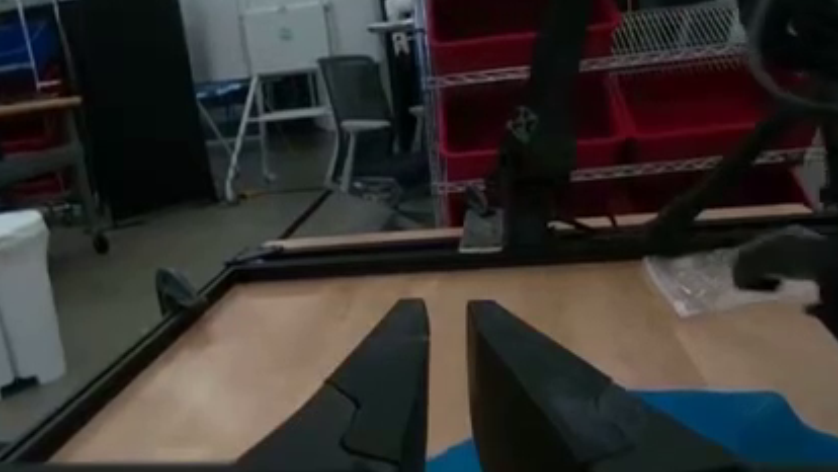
axial distance tip to the blue fabric seen at (749, 422): 24.9 cm
the blue fabric seen at (749, 422) L/R of the jaws: right
Up/down to aim the jaws at the blue fabric seen at (749, 422) (camera frame): down
